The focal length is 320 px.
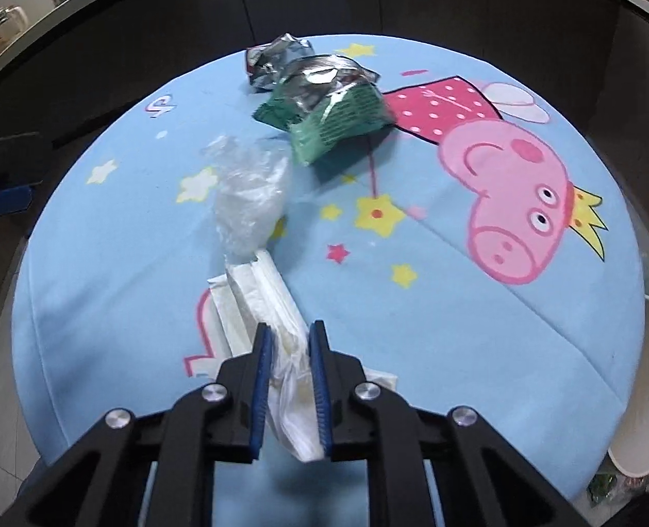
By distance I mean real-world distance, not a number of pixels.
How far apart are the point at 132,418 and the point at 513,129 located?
0.999 feet

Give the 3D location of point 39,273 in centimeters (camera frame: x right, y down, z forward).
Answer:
(-24.6, 1.2, 19.3)

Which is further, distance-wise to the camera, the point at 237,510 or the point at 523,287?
the point at 523,287

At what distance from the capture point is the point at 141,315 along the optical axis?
16.7 cm

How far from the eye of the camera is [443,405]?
12.7cm

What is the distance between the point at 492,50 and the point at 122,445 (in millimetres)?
1127

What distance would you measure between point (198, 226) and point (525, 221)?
0.215 m

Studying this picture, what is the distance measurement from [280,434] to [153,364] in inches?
3.42

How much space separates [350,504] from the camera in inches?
4.19

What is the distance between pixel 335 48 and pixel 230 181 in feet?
0.968

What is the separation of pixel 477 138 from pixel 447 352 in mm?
173

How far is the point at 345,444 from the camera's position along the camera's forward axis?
67 mm

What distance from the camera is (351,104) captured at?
0.183m

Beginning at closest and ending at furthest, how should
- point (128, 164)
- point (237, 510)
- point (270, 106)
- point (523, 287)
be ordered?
point (237, 510), point (523, 287), point (270, 106), point (128, 164)

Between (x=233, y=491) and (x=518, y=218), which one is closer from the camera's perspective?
(x=233, y=491)

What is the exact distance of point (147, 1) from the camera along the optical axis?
487mm

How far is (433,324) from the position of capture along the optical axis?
14.8cm

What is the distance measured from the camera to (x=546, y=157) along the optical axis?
200 millimetres

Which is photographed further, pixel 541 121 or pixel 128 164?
pixel 128 164

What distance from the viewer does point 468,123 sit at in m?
0.228

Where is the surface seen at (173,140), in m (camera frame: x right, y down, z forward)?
(-0.143, -0.119, 0.264)

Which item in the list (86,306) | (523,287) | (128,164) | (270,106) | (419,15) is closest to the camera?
(523,287)

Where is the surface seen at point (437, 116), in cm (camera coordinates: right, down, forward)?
(9.8, -12.2, 23.6)
